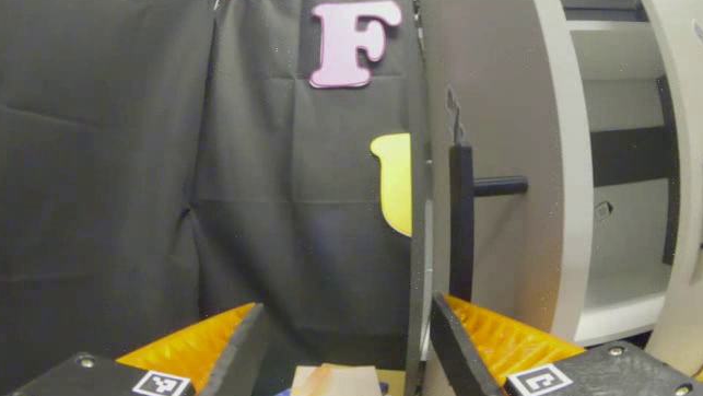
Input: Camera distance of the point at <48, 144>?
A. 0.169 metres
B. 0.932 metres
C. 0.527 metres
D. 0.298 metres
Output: C
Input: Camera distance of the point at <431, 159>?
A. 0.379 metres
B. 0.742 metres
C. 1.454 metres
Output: A
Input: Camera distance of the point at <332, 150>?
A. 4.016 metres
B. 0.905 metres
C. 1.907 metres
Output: B
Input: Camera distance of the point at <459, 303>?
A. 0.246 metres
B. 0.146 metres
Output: B
